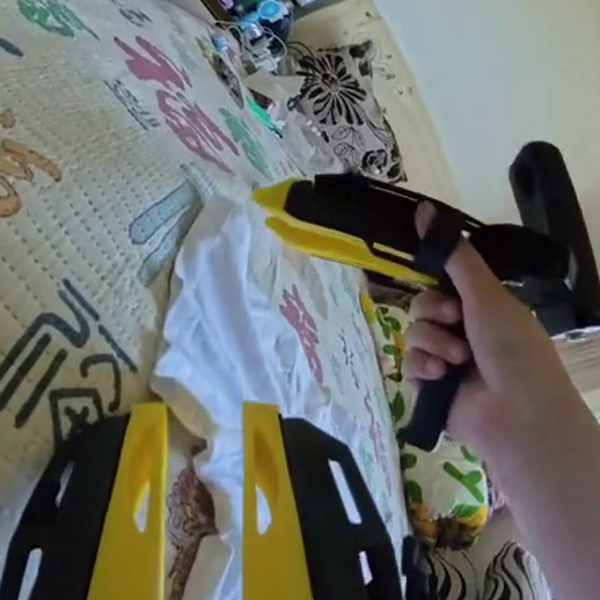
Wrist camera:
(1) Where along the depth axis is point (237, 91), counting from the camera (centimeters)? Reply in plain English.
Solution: Measured from the camera, point (237, 91) is 79.1 cm away.
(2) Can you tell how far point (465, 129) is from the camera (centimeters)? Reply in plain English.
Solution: Point (465, 129) lies at roughly 180.6 cm from the camera.
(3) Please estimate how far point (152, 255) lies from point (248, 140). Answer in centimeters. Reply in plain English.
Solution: A straight line from point (152, 255) to point (248, 140) would be 49.8 cm long.
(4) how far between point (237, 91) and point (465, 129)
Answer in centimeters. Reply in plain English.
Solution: Taking depth into account, point (237, 91) and point (465, 129) are 145.4 cm apart.
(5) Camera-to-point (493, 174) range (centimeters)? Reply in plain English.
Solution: The distance from the camera to point (493, 174) is 189.7 cm.
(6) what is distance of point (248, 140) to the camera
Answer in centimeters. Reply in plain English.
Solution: Seen from the camera, point (248, 140) lies at a depth of 65.1 cm.
